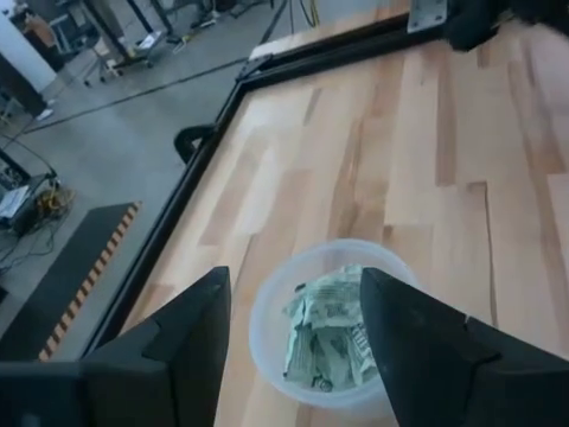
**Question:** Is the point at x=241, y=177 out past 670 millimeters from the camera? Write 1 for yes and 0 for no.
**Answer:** 0

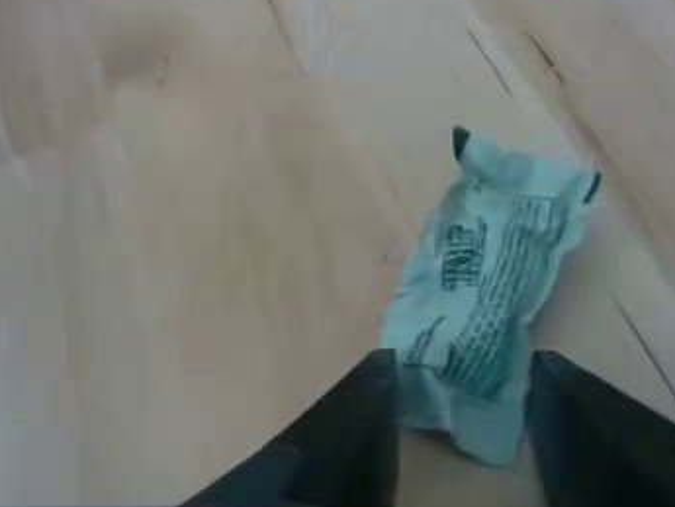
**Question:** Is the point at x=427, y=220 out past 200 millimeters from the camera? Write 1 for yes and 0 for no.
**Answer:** 0

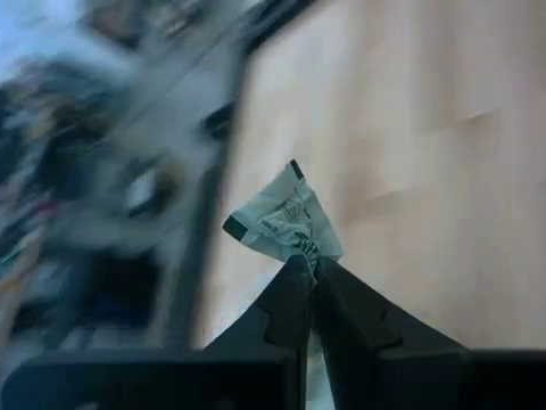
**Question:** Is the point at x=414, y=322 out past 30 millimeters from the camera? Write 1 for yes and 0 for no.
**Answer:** 1

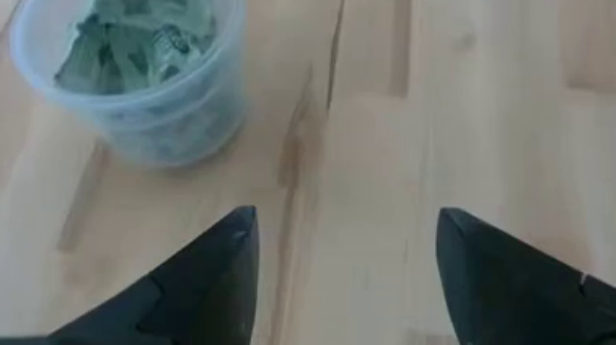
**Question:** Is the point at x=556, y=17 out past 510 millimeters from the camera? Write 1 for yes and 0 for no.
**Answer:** 0

